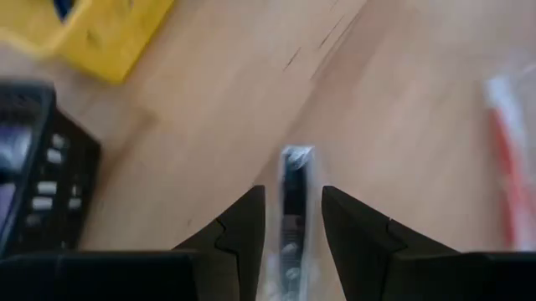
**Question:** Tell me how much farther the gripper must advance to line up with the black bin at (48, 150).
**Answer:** 16 millimetres

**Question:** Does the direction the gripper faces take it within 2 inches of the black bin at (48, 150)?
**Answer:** no

